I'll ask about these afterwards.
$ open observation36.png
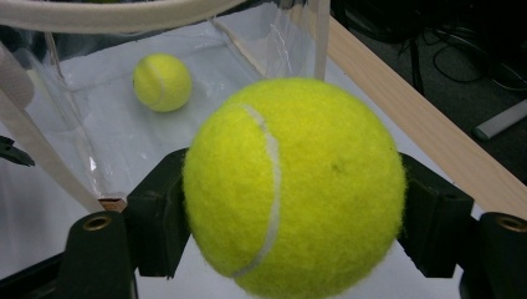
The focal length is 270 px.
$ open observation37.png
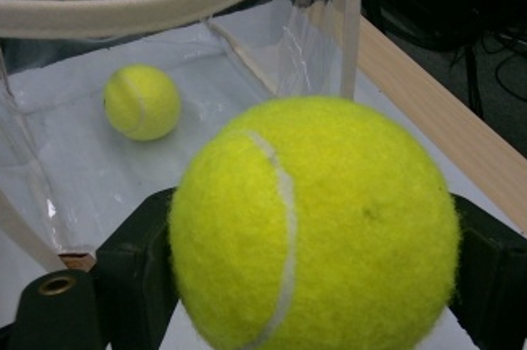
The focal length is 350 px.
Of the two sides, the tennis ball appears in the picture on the left.
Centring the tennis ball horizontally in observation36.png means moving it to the right.
